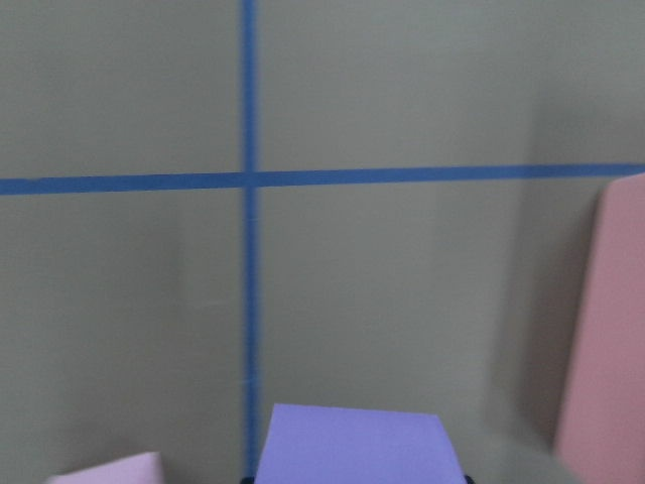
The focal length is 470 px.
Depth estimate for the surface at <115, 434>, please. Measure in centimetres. 31.7 centimeters.
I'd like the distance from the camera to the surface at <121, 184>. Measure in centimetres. 30.6 centimeters.
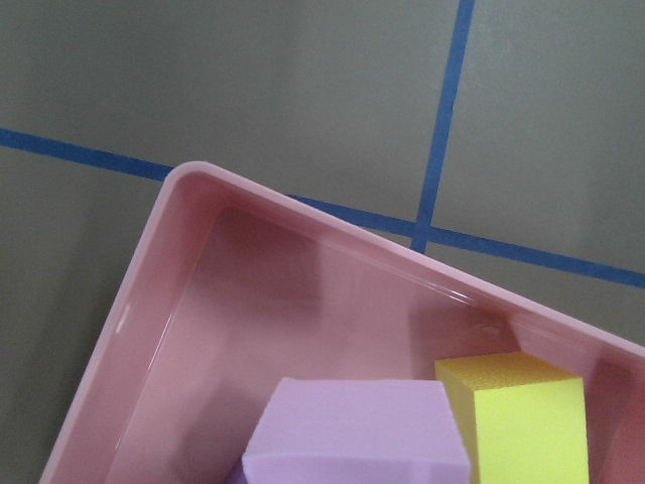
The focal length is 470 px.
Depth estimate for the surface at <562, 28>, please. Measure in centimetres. 30.1 centimeters.
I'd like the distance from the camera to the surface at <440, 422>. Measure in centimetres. 14.3 centimeters.
